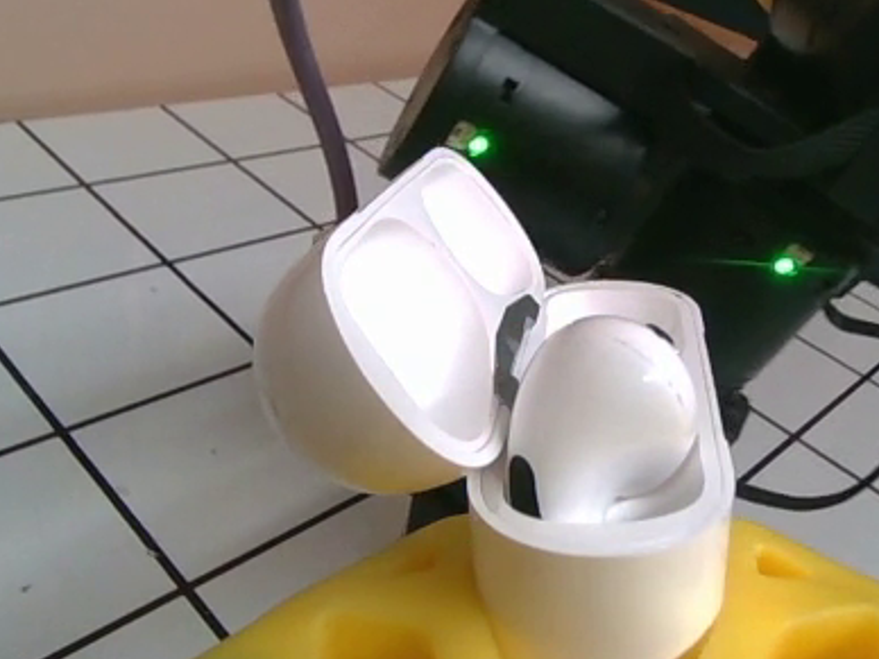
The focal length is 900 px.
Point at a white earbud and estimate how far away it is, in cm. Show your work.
Position in the image: (599, 435)
Edges: (510, 420), (692, 420)
Size in the image = 692 - 510 = 182 px
Physical size: about 1.4 cm
Distance from the camera = focal length * physical size / size in the image = 900 * 1.4 / 182 = 6.9 cm
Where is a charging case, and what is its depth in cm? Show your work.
Position in the image: (397, 340)
Edges: (365, 209), (698, 642)
Size in the image = sqrt((698 - 365)^2 + (642 - 209)^2) = 546 px
Physical size: about 4.4 cm
Distance from the camera = focal length * physical size / size in the image = 900 * 4.4 / 546 = 7.3 cm
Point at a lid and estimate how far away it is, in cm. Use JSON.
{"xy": [433, 277], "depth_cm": 7.6}
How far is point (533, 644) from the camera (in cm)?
6.7
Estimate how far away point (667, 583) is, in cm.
6.4
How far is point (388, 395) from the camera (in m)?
0.062
